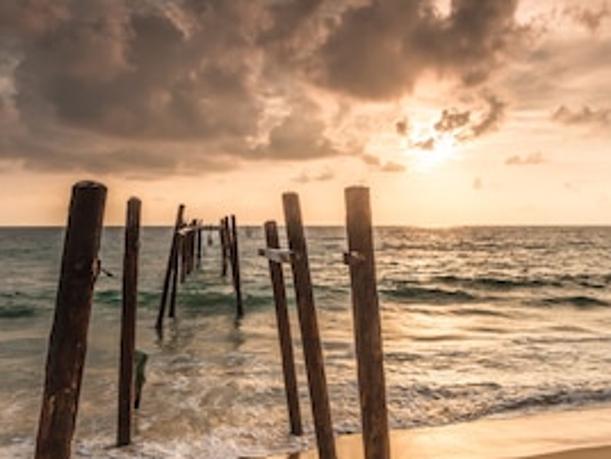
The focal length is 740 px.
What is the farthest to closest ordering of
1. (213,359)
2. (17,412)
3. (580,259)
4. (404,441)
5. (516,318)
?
(580,259)
(516,318)
(213,359)
(17,412)
(404,441)

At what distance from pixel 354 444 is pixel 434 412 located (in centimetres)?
222

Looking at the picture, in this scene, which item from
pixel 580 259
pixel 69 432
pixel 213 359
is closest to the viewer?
pixel 69 432

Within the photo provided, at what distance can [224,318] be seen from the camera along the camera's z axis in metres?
26.5

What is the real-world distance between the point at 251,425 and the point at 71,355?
6.27 metres

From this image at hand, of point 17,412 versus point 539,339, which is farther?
point 539,339

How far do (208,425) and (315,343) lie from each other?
3847 millimetres

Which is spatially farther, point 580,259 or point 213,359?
point 580,259

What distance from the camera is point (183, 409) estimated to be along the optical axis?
41.3 ft

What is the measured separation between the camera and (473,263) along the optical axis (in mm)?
56165

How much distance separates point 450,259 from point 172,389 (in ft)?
166

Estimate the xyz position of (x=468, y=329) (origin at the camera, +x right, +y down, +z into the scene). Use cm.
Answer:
(503, 311, 2225)

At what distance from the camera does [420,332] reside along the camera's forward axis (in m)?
22.0

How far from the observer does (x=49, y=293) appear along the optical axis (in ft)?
128

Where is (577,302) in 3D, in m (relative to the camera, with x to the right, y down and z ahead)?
(11.38, 3.12, 29.56)

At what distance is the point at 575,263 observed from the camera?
173ft

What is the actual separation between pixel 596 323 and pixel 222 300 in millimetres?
16045

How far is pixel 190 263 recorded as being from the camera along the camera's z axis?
1507 inches

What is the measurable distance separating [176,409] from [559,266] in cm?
4314

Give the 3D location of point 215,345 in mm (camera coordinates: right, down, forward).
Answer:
(-2204, 3032, 20097)

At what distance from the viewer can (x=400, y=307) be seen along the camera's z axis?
30725mm

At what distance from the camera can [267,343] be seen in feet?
66.4
